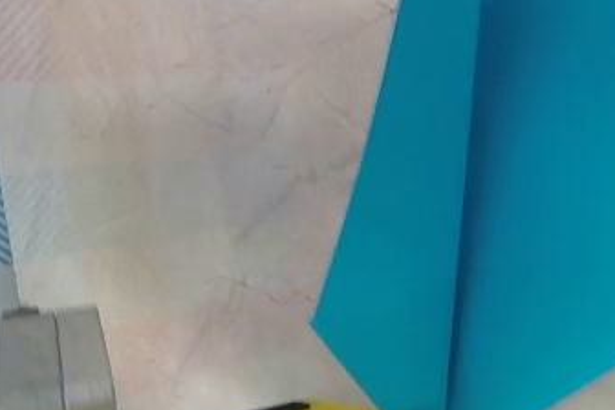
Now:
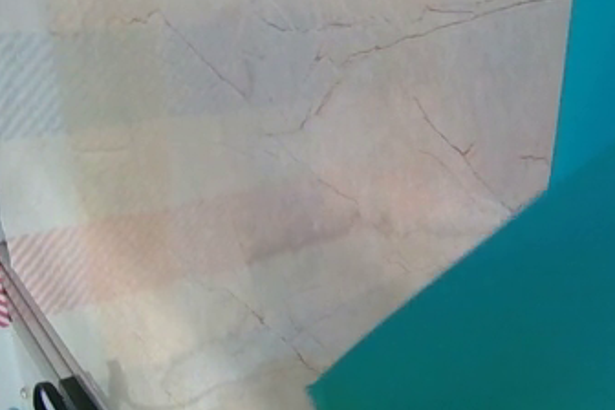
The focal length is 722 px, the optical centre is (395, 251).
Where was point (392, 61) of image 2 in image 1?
[308, 76]
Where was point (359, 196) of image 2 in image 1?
[298, 164]
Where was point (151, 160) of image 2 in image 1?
[162, 203]
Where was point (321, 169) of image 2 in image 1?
[275, 157]
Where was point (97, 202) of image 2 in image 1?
[118, 259]
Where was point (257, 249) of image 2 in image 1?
[239, 233]
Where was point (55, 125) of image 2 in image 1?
[82, 211]
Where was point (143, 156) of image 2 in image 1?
[156, 204]
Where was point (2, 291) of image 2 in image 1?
hidden
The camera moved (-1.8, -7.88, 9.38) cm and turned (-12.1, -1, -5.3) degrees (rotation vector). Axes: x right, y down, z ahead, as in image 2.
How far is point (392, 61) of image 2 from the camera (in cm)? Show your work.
Same point in image 1: (308, 76)
Lens distortion: small
With the camera's turn undone = (308, 76) rotated by (12.1, 1, 5.3) degrees = (340, -104)
Shift in y = -104 - 61 = -165 px
Pixels from centre = -104 - 251 = -355 px
Depth = (focal length × move down - pixels from centre × move ahead) / shift = (722 × (-7.88) - (-355) × 9.38) / (-165) = (-5689.36 - (-3329.9)) / (-165) = -2359.46 / (-165) = 14.3 cm
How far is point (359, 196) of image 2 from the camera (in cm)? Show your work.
Same point in image 1: (298, 164)
Lens distortion: small
With the camera's turn undone = (298, 164) rotated by (12.1, 1, 5.3) degrees = (322, -5)
Shift in y = -5 - 196 = -201 px
Pixels from centre = -5 - 251 = -256 px
Depth = (focal length × move down - pixels from centre × move ahead) / shift = (722 × (-7.88) - (-256) × 9.38) / (-201) = (-5689.36 - (-2401.28)) / (-201) = -3288.08 / (-201) = 16.4 cm
